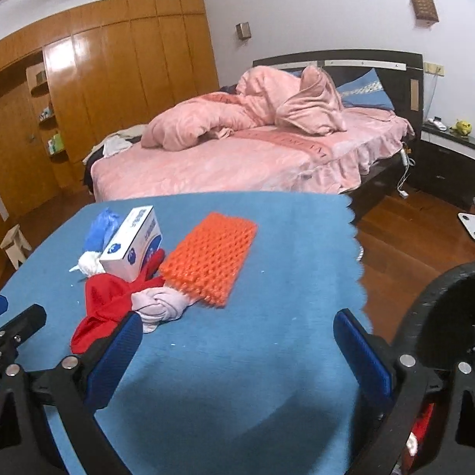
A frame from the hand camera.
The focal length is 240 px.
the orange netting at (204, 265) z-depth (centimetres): 22.1
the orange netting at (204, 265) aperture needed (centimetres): 6.6
